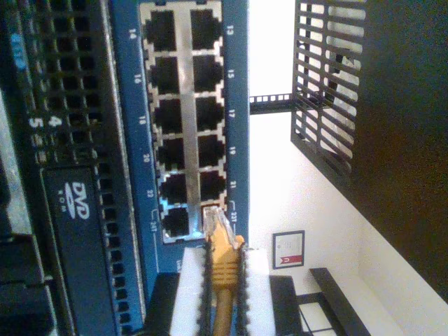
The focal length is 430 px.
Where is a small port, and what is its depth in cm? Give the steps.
Pixel: (211, 146)
Endpoints: (210, 135), (212, 165)
Span in the image = sqrt((212 - 210)^2 + (165 - 135)^2) = 30 px
Real span ≈ 1.1 cm
Distance = focal length * real span / span in the image = 430 * 1.1 / 30 = 15.8 cm
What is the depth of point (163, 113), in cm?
14.7
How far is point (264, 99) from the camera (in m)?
0.905
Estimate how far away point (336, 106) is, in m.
0.447
